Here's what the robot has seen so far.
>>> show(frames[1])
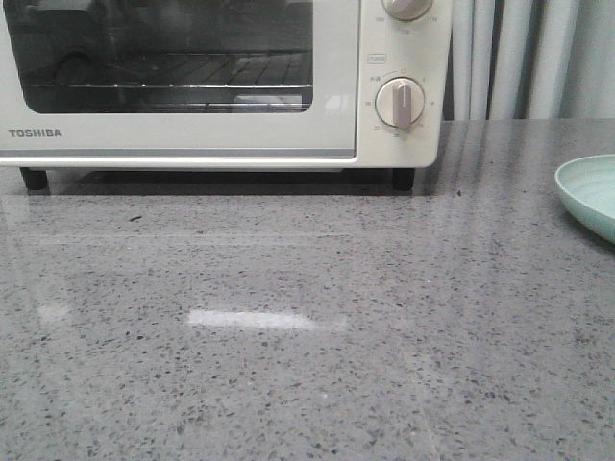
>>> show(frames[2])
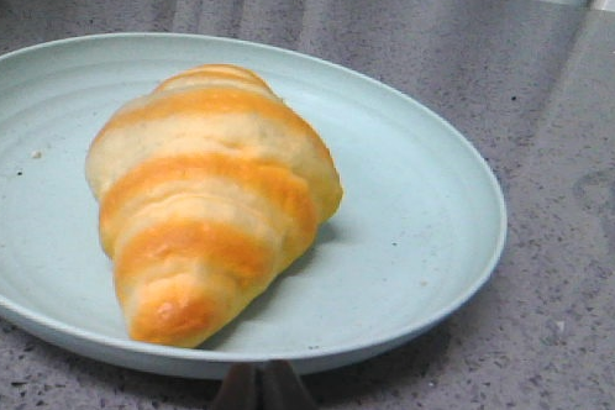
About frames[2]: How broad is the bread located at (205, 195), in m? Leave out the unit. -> 0.076
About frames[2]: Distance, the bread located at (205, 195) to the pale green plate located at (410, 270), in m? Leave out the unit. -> 0.083
